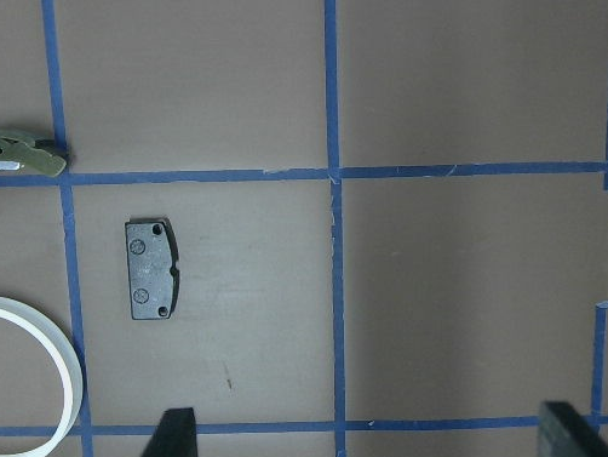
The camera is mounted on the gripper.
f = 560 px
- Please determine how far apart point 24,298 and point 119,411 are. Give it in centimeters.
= 13.6
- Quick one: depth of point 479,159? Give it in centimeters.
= 48.4
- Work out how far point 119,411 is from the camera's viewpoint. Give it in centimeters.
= 53.6
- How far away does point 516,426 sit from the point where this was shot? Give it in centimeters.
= 52.8
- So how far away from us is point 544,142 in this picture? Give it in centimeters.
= 48.0
